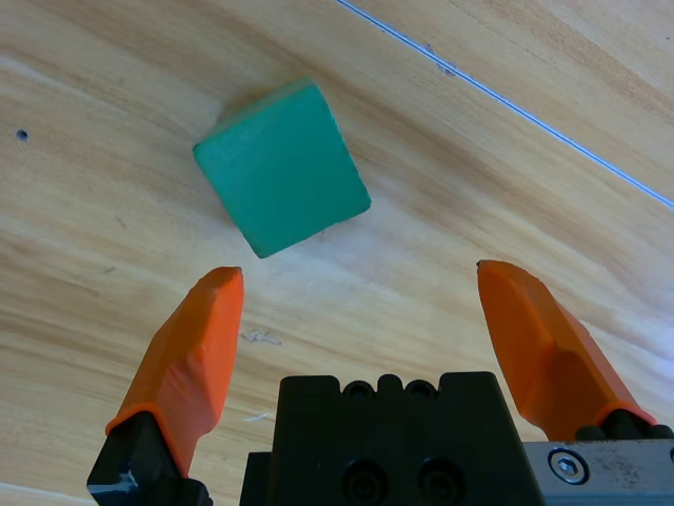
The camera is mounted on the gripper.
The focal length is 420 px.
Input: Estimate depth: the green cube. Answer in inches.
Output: Looks like 4.7in.
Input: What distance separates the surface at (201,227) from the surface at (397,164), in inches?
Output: Estimated: 3.3in.
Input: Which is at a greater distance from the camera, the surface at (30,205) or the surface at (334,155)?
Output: It's the surface at (30,205).
